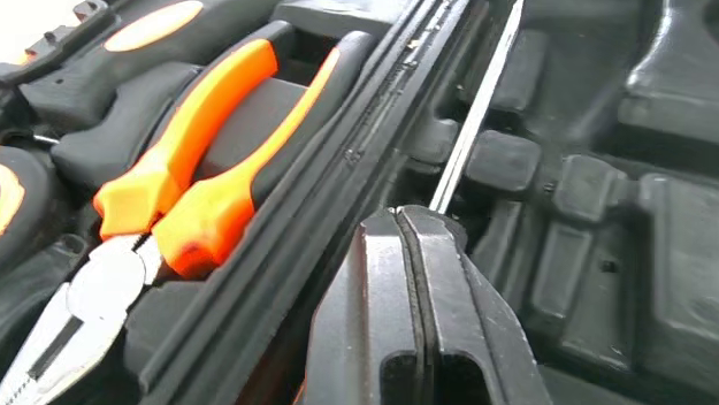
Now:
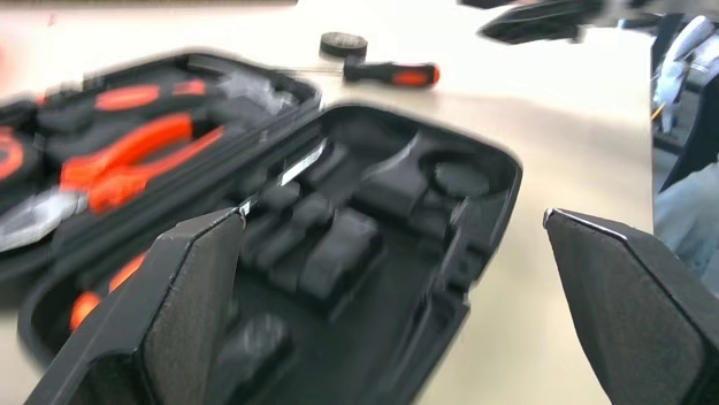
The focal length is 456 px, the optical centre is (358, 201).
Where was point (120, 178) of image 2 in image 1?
[202, 194]
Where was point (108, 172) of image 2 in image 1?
[176, 184]
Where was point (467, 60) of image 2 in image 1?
out of view
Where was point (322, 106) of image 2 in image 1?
out of view
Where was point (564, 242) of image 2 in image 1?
on the gripper
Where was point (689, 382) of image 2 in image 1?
on the gripper
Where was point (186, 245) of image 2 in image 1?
on the gripper
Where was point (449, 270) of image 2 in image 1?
out of view
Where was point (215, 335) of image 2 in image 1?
on the gripper
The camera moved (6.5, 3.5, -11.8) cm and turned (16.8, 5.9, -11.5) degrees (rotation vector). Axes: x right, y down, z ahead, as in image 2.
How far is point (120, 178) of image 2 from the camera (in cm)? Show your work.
In image 1: (202, 194)
Lens distortion: small
With the camera's turn undone = (202, 194) rotated by (-16.8, -5.9, 11.5) degrees = (133, 294)
Shift in y = 294 − 178 = 116 px
Pixels from centre = 294 − 201 = 93 px
Depth = (focal length × move down − pixels from centre × move ahead) ÷ shift = (456 × 3.5 − 93 × (-11.8)) ÷ 116 = (1596 − (-1097.4)) ÷ 116 = 2693.4 ÷ 116 = 23.2 cm
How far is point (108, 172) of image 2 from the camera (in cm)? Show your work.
In image 1: (176, 184)
Lens distortion: small
With the camera's turn undone = (176, 184) rotated by (-16.8, -5.9, 11.5) degrees = (108, 278)
Shift in y = 278 − 172 = 106 px
Pixels from centre = 278 − 201 = 77 px
Depth = (focal length × move down − pixels from centre × move ahead) ÷ shift = (456 × 3.5 − 77 × (-11.8)) ÷ 106 = (1596 − (-908.6)) ÷ 106 = 2504.6 ÷ 106 = 23.6 cm
